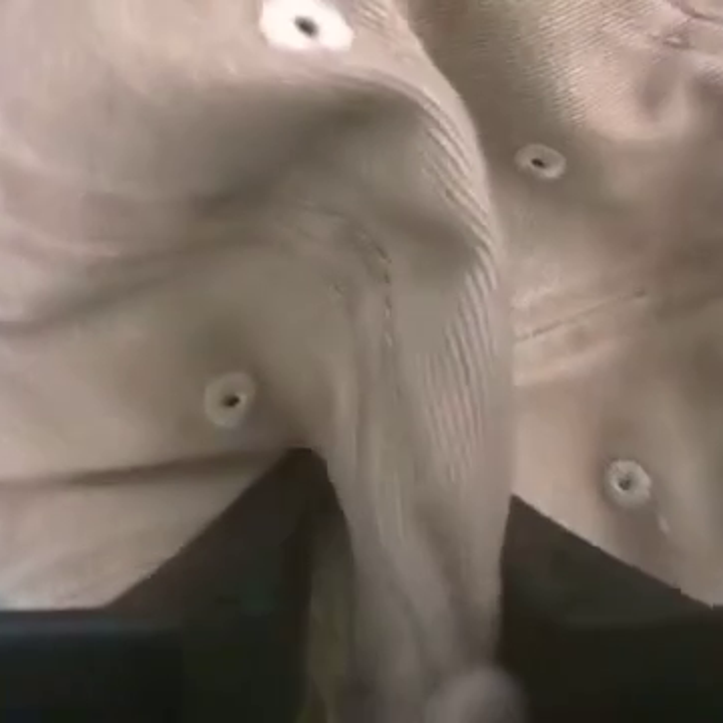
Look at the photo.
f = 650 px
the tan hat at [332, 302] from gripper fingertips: 1.4 in
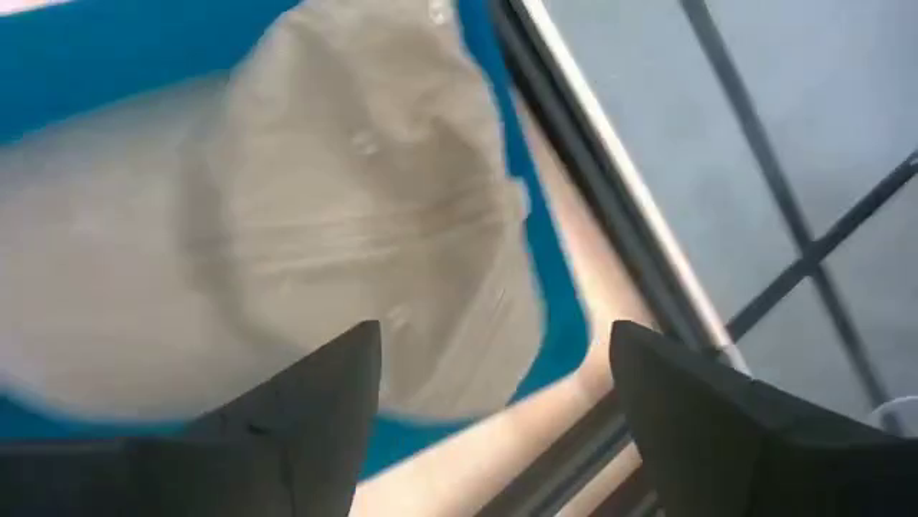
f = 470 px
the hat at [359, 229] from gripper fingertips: 3.3 in
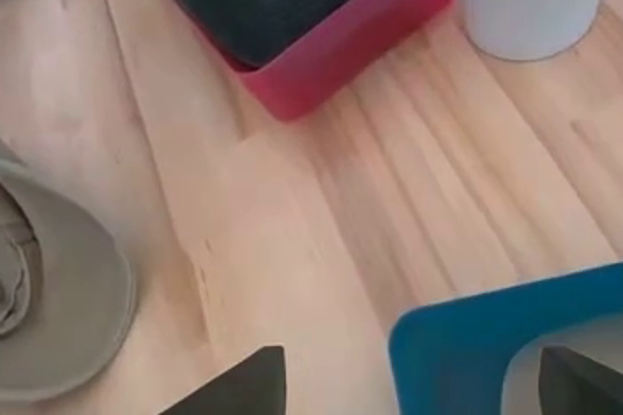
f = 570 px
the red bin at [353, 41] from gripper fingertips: 13.7 in
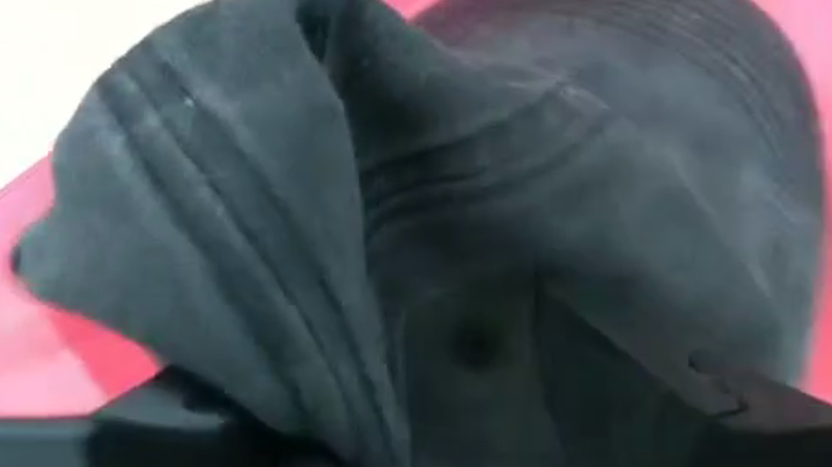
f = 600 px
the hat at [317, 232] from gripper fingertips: 1.7 in
